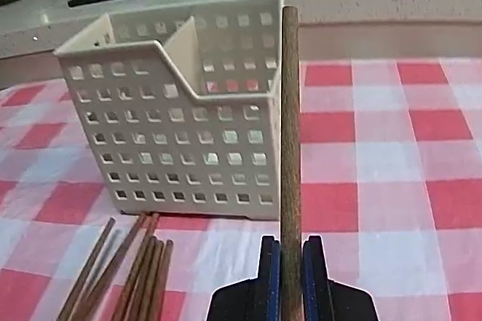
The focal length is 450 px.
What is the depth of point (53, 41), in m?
0.57
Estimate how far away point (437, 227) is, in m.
0.31
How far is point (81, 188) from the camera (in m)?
0.39
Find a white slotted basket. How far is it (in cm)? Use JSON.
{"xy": [174, 92], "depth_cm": 27.8}
